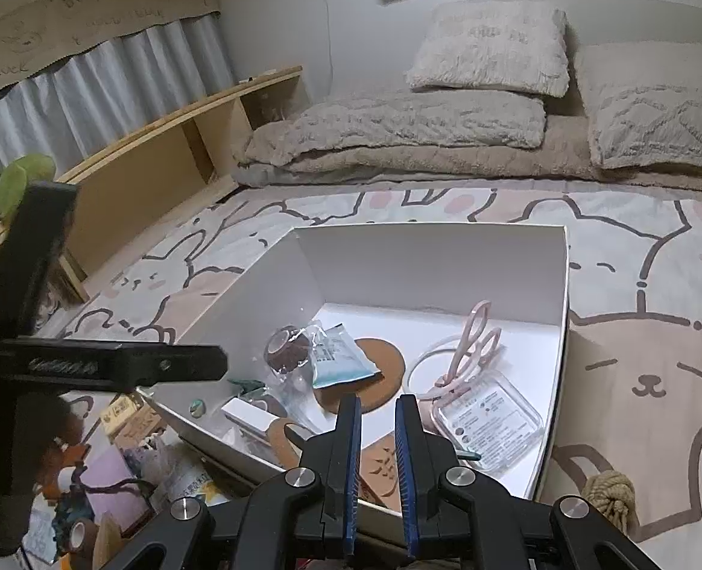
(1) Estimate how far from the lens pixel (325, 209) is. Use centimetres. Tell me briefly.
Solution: The camera is separated from pixel (325, 209) by 77.5 cm.
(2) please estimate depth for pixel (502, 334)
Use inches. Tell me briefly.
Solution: Pixel (502, 334) sits 14.2 in from the camera.
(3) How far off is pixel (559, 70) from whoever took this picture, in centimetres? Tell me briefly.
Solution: Pixel (559, 70) is at a depth of 65.1 cm.
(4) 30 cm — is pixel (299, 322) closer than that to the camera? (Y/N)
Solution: N
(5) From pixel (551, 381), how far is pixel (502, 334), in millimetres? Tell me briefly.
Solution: Between pixel (551, 381) and pixel (502, 334), the distance is 79 mm.
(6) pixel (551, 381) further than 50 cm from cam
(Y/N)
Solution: N
